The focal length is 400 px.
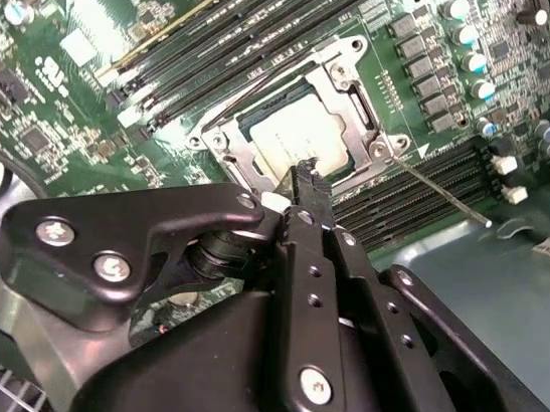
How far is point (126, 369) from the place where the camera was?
6.0 cm

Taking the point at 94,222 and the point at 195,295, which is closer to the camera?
the point at 94,222

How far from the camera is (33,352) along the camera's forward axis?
69mm

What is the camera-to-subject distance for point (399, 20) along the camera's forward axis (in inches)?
6.98

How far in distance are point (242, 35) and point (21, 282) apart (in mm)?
151

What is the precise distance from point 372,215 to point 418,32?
0.10 m

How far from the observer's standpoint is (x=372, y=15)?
182mm

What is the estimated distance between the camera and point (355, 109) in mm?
196

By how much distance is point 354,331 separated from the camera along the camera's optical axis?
0.10m

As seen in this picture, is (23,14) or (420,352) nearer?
(420,352)

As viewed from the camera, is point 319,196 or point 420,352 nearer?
point 420,352

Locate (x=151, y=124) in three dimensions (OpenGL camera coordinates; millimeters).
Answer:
(-61, 40, -195)

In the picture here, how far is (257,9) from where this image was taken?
0.586ft

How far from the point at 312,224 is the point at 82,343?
78mm

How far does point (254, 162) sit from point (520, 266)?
142 millimetres

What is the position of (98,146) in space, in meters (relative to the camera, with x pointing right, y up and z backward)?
(-0.095, 0.032, -0.212)

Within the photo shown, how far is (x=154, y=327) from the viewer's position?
0.924ft

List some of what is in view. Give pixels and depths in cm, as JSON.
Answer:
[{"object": "thin locking lever", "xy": [443, 192], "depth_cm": 17.0}]
